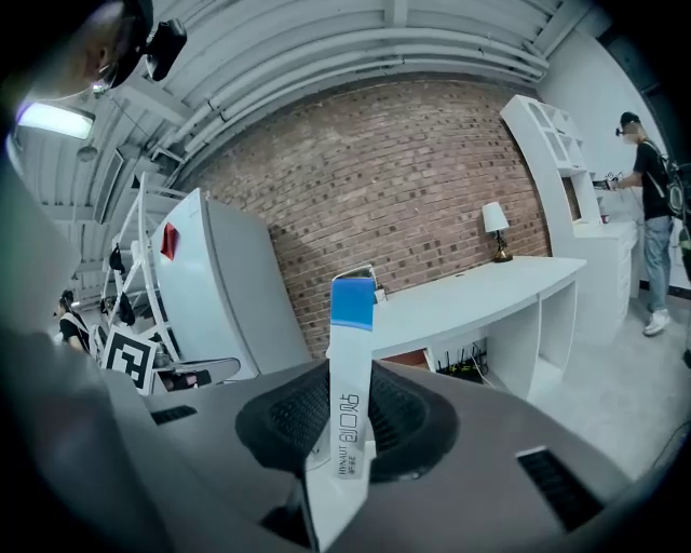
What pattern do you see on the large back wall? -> A brick pattern
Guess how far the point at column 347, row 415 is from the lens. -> 8.4 cm
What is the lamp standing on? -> The white desk
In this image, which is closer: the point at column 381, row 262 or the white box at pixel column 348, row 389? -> the white box at pixel column 348, row 389
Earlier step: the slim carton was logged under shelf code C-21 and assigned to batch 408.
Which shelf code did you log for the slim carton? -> The slim carton was logged under shelf code C-21.
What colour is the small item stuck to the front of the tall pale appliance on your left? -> The small item is red.
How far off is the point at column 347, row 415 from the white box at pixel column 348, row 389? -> 1.9 cm
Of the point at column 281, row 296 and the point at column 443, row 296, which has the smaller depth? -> the point at column 443, row 296
